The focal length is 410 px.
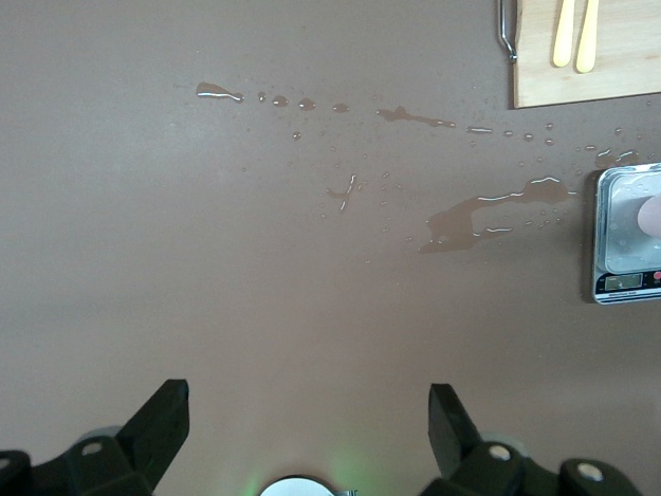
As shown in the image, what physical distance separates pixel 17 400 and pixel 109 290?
0.847 ft

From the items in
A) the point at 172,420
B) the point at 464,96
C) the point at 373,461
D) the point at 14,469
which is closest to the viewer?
the point at 14,469

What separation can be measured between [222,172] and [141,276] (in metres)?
0.203

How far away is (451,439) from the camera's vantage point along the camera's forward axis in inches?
4.69

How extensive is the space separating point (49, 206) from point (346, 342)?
48.3 cm

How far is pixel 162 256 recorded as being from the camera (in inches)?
24.12

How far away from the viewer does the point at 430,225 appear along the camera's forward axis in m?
0.602

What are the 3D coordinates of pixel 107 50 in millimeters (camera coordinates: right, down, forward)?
(-296, -263, 545)

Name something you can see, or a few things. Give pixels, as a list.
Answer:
- cup [658,217]

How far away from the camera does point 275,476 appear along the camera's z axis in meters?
0.706

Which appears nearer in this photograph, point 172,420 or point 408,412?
point 172,420

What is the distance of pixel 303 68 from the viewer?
1.805ft

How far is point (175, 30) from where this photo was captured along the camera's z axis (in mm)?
539

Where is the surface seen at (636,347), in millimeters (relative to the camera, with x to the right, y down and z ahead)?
(493, 160, 648)

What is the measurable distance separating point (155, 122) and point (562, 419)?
2.597 ft

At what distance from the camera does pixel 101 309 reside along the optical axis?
0.632 metres

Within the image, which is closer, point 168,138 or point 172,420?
point 172,420

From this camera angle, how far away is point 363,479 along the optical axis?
70.8 centimetres
